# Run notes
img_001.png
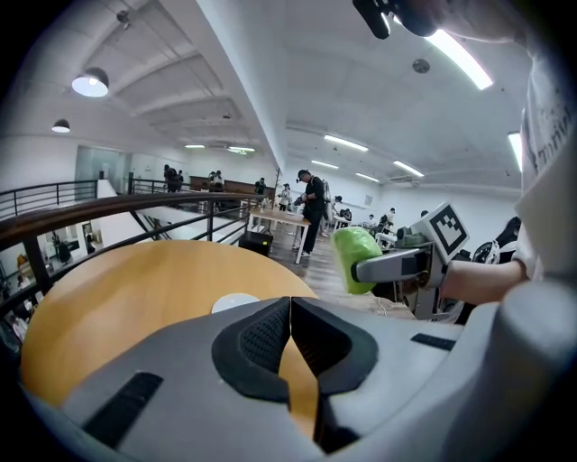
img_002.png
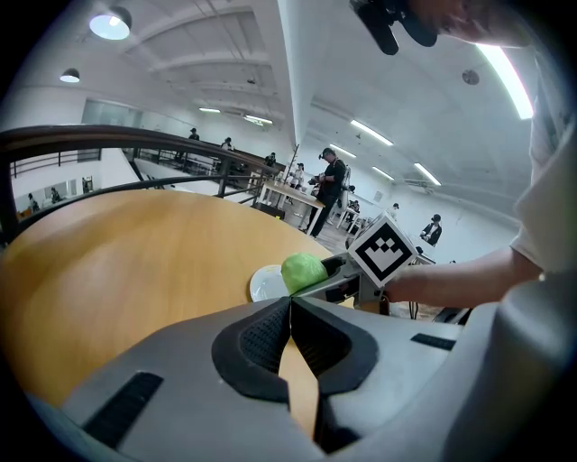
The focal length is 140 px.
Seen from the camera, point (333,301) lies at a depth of 0.17 meters.
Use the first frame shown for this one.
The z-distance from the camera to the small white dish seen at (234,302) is 0.37 meters.
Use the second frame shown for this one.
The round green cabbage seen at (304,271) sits 0.20 meters from the camera.
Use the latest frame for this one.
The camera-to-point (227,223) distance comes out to 0.43 meters.
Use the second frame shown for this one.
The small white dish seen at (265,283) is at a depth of 0.26 meters.
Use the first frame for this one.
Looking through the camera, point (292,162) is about 6.06 meters away.
